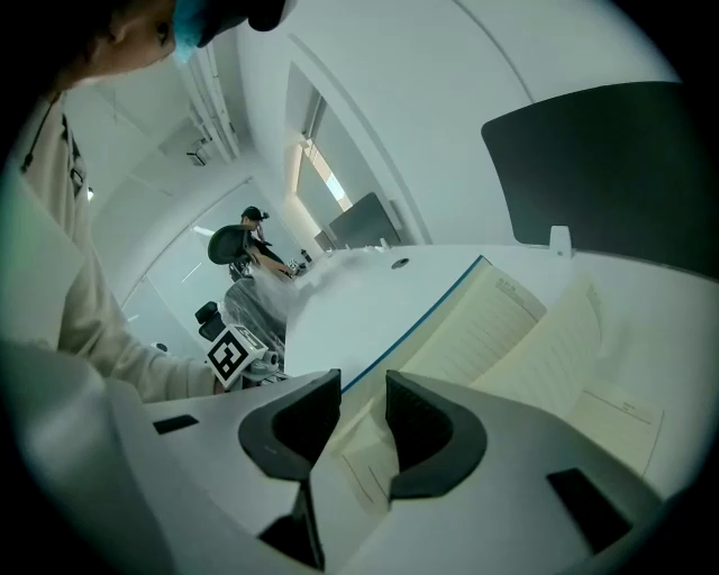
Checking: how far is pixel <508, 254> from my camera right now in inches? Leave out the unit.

11.7

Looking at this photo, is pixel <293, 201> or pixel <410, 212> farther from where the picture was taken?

pixel <293, 201>

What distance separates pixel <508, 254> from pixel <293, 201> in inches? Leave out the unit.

105.6

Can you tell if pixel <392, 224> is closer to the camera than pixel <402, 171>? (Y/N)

N

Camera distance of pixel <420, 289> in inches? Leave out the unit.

15.4

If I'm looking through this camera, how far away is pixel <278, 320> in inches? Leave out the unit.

29.5

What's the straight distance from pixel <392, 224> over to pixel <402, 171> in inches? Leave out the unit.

7.8

